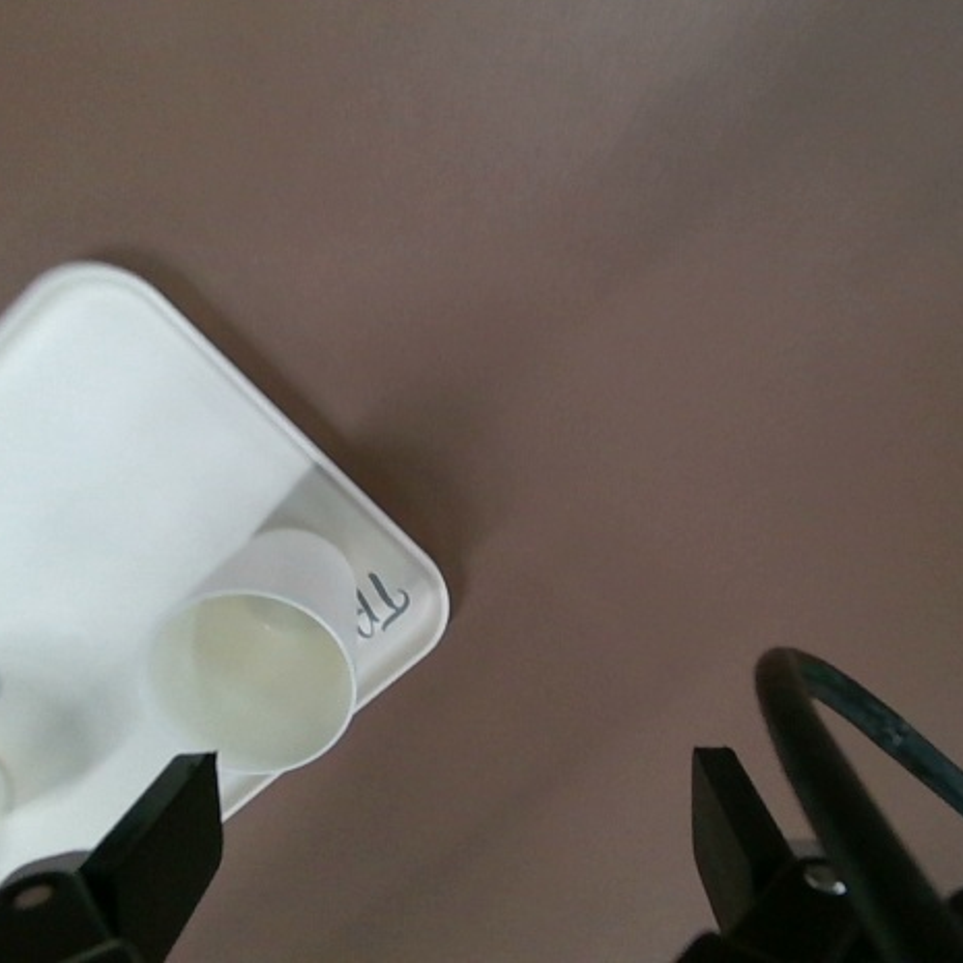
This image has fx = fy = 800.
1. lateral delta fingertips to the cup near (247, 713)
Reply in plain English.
Best guess: 9.1 centimeters left.
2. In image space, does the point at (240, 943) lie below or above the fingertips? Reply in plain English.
The point at (240, 943) appears below the fingertips in the 2D image.
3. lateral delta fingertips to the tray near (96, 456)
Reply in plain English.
Best guess: 16.1 centimeters left.
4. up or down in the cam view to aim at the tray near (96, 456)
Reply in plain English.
Go up to aim at the tray near (96, 456).
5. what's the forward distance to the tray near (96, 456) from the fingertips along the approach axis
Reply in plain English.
About 18.0 centimeters.
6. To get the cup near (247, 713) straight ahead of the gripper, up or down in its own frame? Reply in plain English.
You'd move down.
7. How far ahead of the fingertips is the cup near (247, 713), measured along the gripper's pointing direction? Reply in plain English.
I'd say 14.9 centimeters.
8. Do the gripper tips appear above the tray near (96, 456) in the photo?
No.
